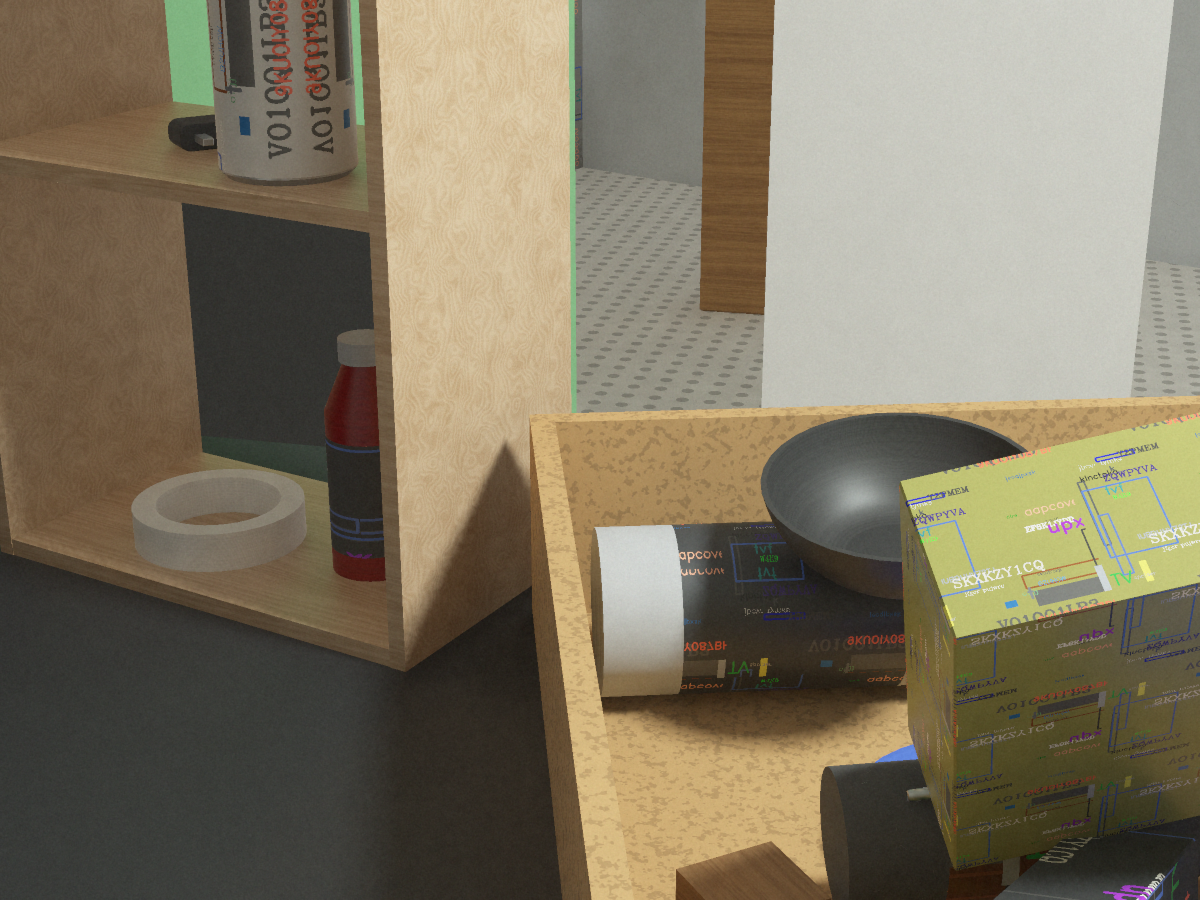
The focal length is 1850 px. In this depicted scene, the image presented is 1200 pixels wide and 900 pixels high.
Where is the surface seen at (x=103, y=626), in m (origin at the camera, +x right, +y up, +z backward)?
(-0.282, -0.100, -1.049)

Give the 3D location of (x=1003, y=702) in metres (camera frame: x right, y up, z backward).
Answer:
(0.135, -0.084, -0.617)

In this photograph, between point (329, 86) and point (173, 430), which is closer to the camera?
point (329, 86)

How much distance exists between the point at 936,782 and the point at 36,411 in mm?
660

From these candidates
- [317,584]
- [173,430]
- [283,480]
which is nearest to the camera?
[317,584]

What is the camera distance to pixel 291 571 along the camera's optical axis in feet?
3.58

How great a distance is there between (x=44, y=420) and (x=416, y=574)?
0.30 metres

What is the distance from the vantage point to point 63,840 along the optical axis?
84.6cm

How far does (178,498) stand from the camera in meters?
1.16

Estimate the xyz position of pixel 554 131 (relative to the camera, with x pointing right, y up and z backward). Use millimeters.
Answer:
(-25, 177, -1027)

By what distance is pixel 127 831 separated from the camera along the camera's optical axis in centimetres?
85.3

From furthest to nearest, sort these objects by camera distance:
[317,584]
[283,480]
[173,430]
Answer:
[173,430]
[283,480]
[317,584]

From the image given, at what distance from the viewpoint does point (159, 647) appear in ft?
3.36

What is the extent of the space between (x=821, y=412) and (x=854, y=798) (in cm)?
33.6

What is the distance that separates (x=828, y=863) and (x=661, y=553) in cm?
21.0

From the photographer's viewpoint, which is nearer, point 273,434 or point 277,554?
point 277,554

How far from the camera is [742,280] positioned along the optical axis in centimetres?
363.8

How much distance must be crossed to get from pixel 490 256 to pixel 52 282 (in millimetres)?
305

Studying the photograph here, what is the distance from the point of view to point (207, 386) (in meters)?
2.32

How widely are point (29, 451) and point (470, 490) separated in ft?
0.99

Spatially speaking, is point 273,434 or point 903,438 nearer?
point 903,438

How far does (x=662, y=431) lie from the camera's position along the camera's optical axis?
1.02 meters

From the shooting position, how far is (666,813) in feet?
2.83
